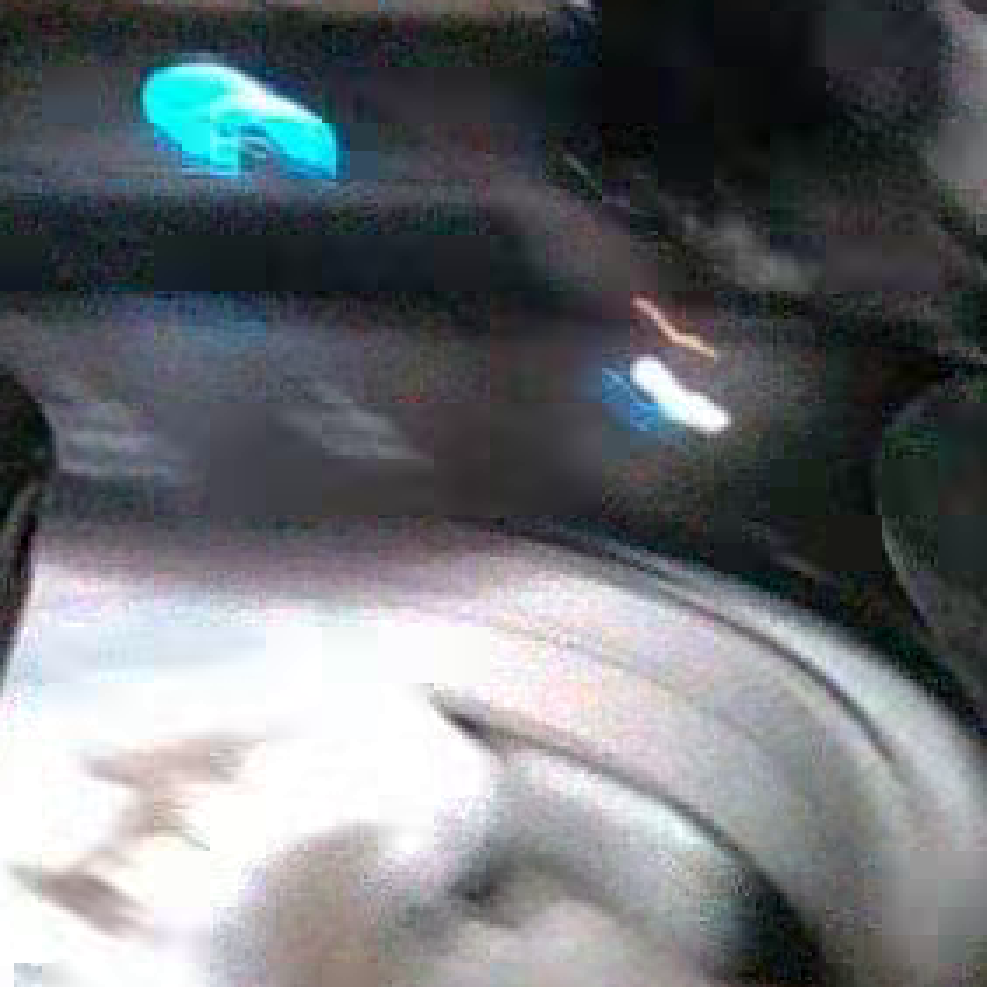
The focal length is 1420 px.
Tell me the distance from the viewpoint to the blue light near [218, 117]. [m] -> Roughly 0.453 m from the viewpoint.
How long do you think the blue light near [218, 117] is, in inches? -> close to 2.3 in
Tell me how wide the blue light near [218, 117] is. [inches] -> It measures about 1.2 in.
